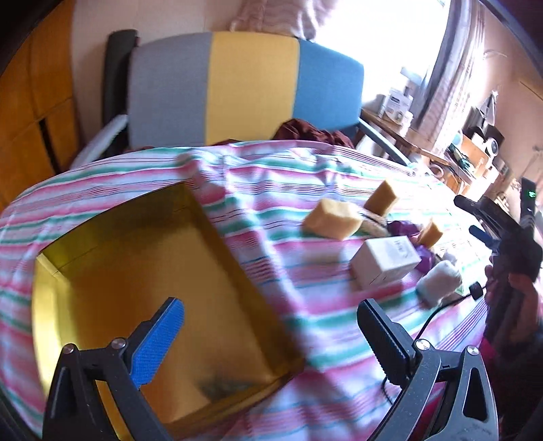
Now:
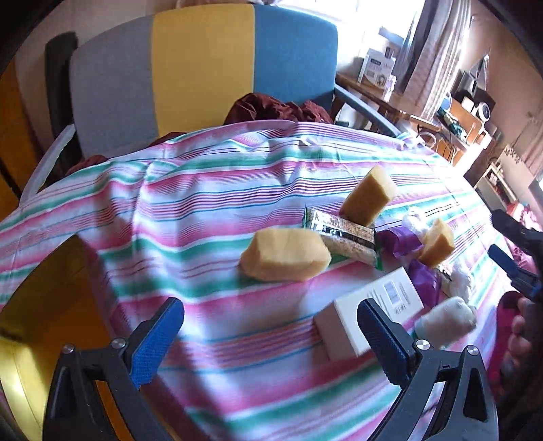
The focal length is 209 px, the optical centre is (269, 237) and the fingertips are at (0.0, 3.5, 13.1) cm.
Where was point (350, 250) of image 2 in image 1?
[371, 227]
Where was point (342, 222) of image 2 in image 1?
[365, 211]
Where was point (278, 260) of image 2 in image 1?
[334, 212]
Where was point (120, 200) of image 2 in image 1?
[208, 173]
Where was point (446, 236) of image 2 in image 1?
[436, 225]
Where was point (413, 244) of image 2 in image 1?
[413, 230]
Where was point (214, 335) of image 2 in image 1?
[287, 263]
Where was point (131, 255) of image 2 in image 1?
[222, 208]
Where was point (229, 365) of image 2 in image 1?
[297, 283]
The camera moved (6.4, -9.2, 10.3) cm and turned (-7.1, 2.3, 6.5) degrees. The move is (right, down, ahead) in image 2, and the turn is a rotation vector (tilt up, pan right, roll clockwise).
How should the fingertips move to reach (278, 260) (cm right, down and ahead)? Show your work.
Same point in image 1: (334, 212)
Lens distortion: small
Corrected for the turn = (334, 212) rotated by (7.1, -2.3, -6.5) degrees = (322, 179)
Parallax in y = 179 - 260 = -81 px
Pixels from centre = 179 - 237 = -58 px
Depth = (focal length * move down - pixels from centre * move ahead) / parallax = (209 * (-9.2) - (-58) * 10.3) / (-81) = (-1922.8 - (-597.4)) / (-81) = -1325.4 / (-81) = 16.4 cm
Right of the camera = (x - centre x) * depth / focal length = (278 - 269) * 16.4 / 209 = 0.7 cm
Down from the camera = (y - centre y) * depth / focal length = (260 - 237) * 16.4 / 209 = 1.8 cm
Offset = (right, down, depth) - fingertips = (0.7, 1.8, 16.4) - (0.0, 3.5, 13.1) = (0.7, -1.7, 3.3) cm
Between the fingers? no
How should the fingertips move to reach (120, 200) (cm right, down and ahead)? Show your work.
Same point in image 1: (208, 173)
Lens distortion: too large to triangulate
Estimated depth ≈ 21.9 cm
Right of the camera ≈ -19.6 cm
Down from the camera ≈ -4.7 cm
Offset = (right, down, depth) - fingertips = (-19.6, -4.7, 21.9) - (0.0, 3.5, 13.1) = (-19.6, -8.2, 8.8) cm
Between the fingers? no
